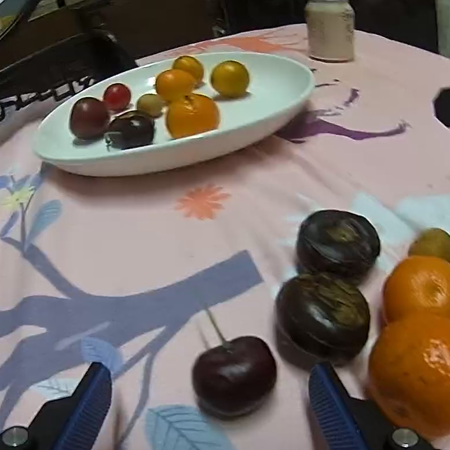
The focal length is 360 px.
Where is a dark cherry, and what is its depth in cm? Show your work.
Pixel: (233, 376)
Endpoints: (194, 391), (276, 365)
Size in pixels = sqrt((276 - 194)**2 + (391 - 365)**2) = 86 px
Real size ~ 3.1 cm
Distance = focal length * real size / size in pixels = 360 * 3.1 / 86 = 13.0 cm
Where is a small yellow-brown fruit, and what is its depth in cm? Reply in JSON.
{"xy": [433, 246], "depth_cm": 14.4}
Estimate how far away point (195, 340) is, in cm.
15.4
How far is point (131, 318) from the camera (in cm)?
16.7
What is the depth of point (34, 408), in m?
0.140
